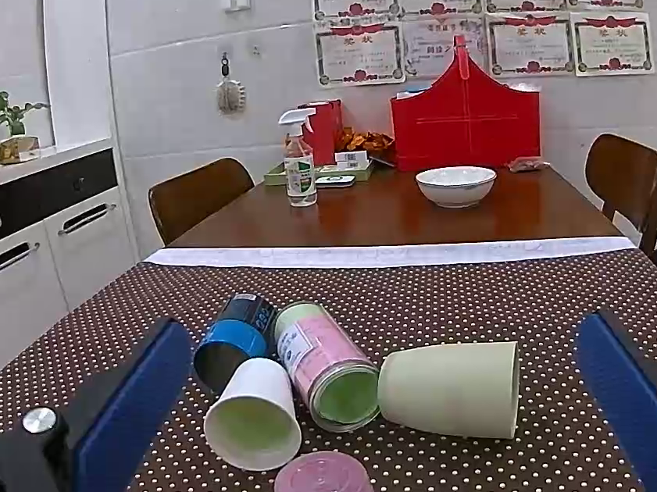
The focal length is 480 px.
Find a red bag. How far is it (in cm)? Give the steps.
Pixel: (465, 122)
Opposite edges: (391, 107), (539, 100)
Apparent size = √((539 - 391)² + (107 - 100)²) = 148 px
Physical size ≈ 41.7 cm
Depth = focal length × physical size / apparent size = 480 × 41.7 / 148 = 135.2 cm
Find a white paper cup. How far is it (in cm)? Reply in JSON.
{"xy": [254, 414], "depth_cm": 33.8}
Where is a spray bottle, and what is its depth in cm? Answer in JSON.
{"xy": [301, 168], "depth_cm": 106.8}
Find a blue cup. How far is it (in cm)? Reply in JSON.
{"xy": [232, 339], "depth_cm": 41.1}
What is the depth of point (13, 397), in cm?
37.5
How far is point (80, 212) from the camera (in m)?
1.446
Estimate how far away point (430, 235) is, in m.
0.826
